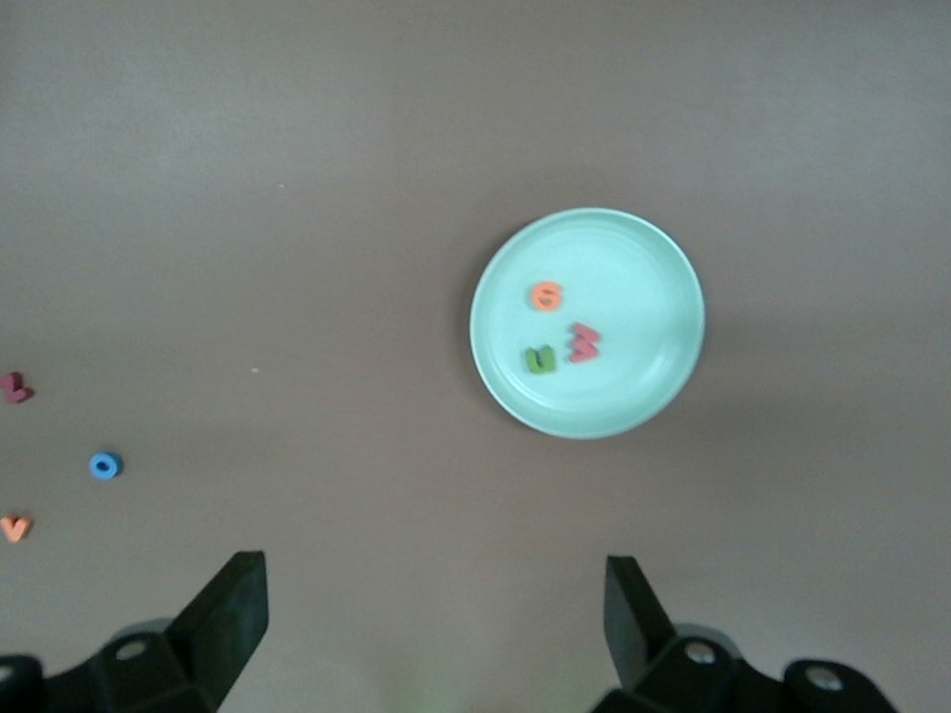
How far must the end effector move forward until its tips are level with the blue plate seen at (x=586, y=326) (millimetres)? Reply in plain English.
351 millimetres in the pointing direction.
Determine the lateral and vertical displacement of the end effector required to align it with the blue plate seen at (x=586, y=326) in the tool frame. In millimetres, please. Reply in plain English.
It needs 108 millimetres to the right and 48 millimetres up.
